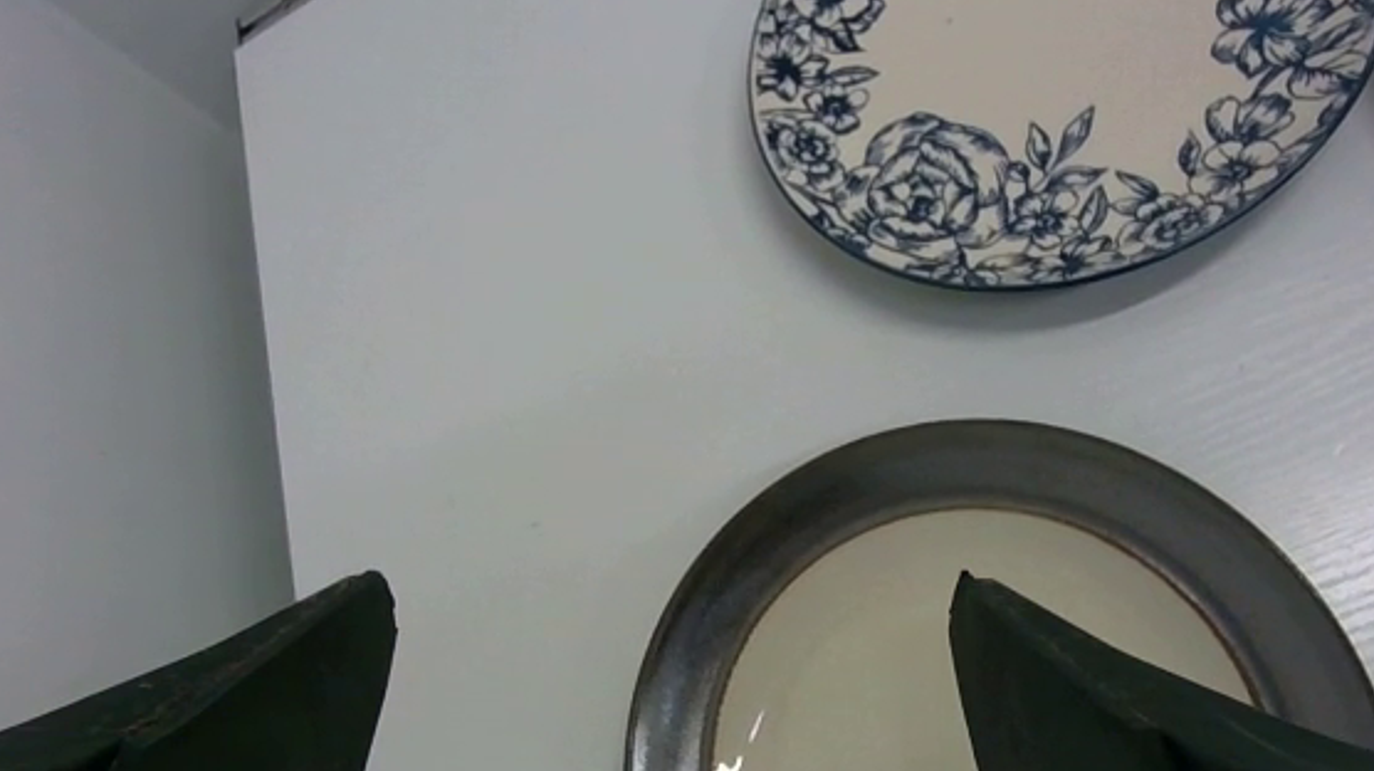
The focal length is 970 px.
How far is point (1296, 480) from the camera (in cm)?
29.4
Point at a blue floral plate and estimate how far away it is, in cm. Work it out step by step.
Position in the image: (1024, 85)
Edges: (752, 87), (1360, 87)
Apparent size = 1360 - 752 = 608 px
True size ≈ 21.1 cm
Depth = focal length × true size / apparent size = 970 × 21.1 / 608 = 33.7 cm
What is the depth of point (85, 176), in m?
0.51
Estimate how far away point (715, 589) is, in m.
0.33
